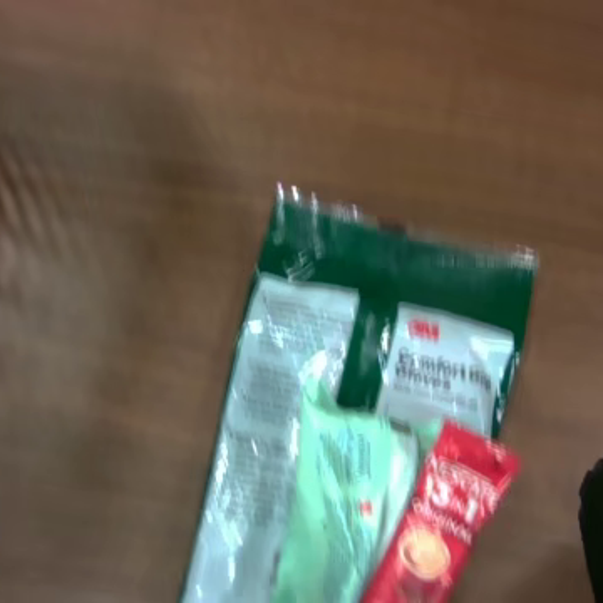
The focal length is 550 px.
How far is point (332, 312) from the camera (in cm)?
27.0
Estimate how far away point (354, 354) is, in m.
0.27
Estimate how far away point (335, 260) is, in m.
0.28
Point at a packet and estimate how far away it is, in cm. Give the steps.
Position in the image: (469, 468)
Edges: (407, 511), (470, 545)
Size in pixels = √((470 − 407)² + (545 − 511)²) = 72 px
Physical size ≈ 2.7 cm
Distance = focal length × physical size / size in pixels = 550 × 2.7 / 72 = 20.6 cm
